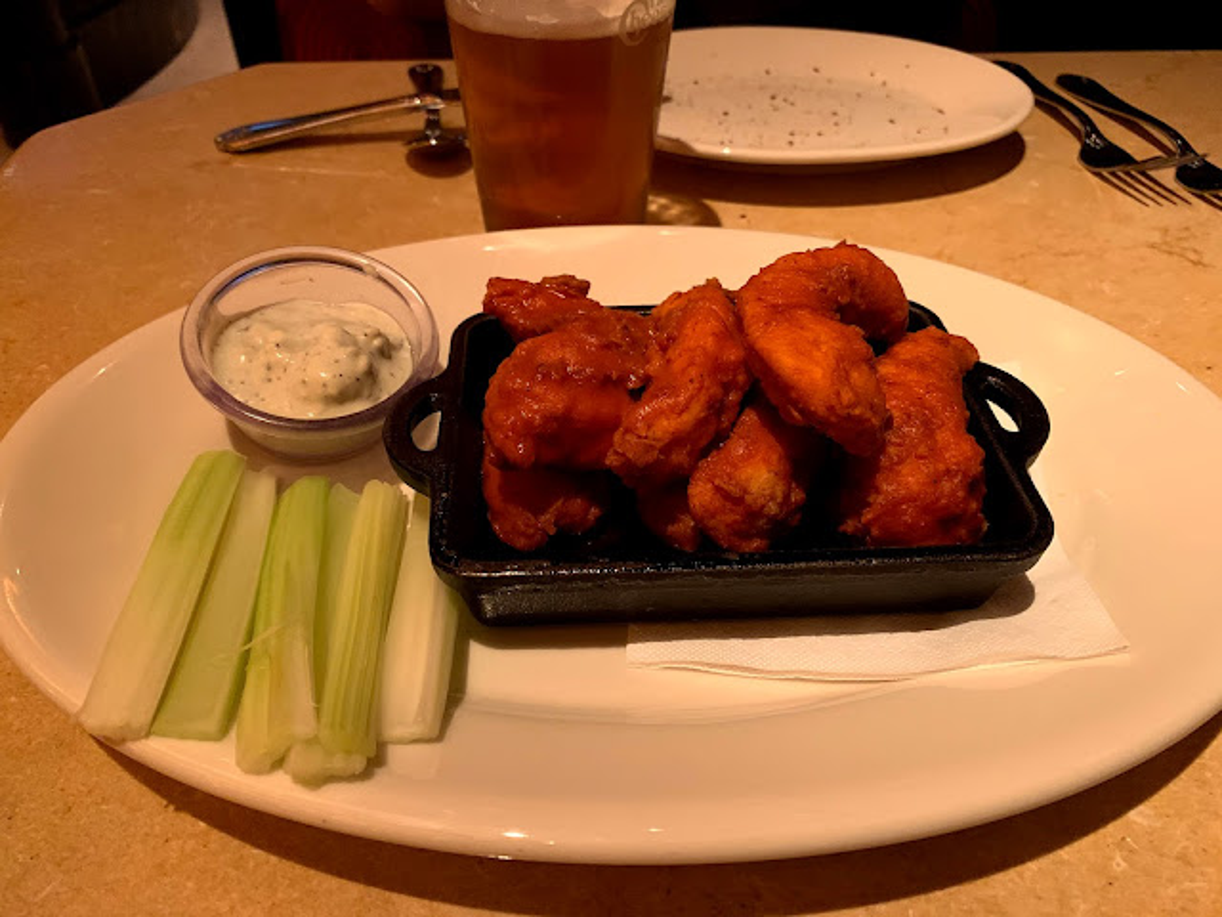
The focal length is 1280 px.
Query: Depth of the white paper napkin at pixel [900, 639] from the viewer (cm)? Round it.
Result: Around 35 centimeters.
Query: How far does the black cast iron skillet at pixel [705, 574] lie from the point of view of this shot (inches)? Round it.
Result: Around 13 inches.
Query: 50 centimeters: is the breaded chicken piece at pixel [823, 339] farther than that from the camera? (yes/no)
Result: No.
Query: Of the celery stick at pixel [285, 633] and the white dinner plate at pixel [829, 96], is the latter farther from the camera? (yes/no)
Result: Yes.
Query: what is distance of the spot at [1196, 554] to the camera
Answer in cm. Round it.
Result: Around 36 centimeters.
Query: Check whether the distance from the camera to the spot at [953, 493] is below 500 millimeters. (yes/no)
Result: Yes.
